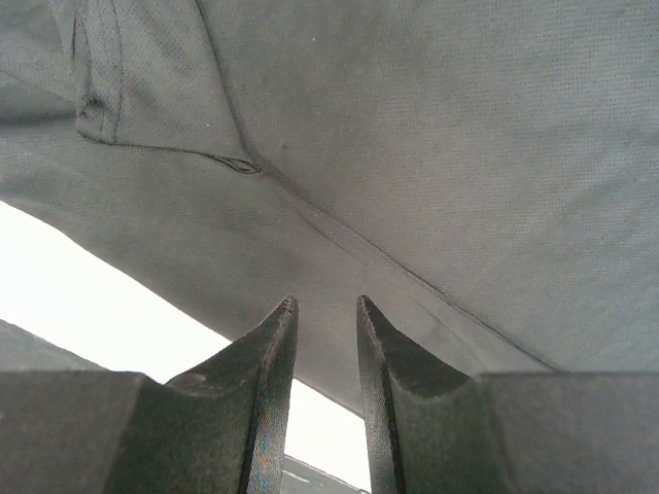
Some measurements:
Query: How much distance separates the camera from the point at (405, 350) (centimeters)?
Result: Roughly 9 cm from the viewpoint.
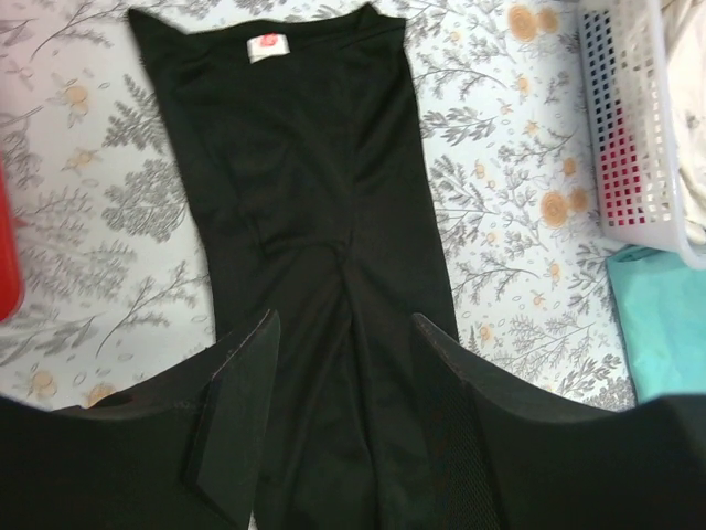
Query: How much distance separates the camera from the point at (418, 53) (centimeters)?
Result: Roughly 41 cm from the viewpoint.
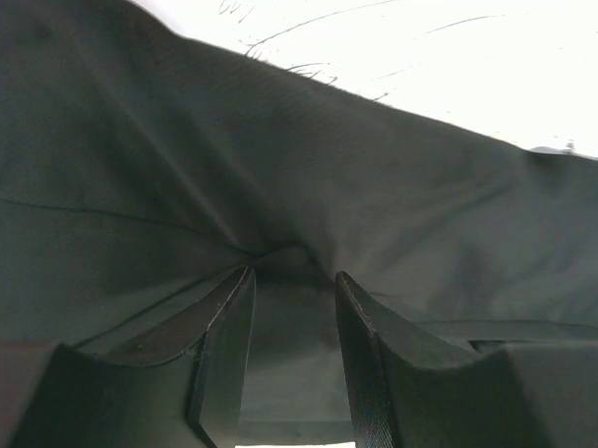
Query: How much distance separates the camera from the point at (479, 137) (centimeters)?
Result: Roughly 15 cm from the viewpoint.
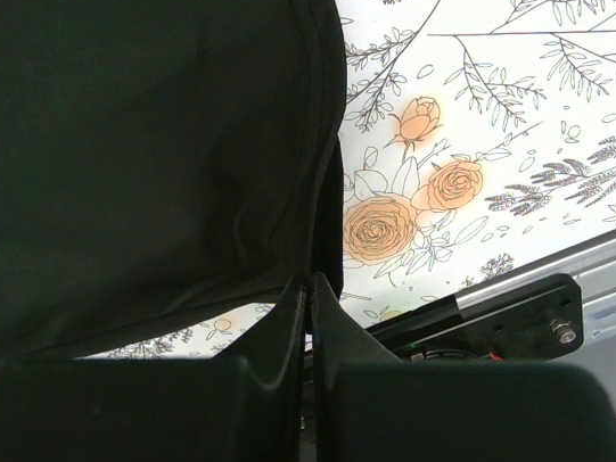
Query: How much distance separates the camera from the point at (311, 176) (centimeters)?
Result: Roughly 18 cm from the viewpoint.
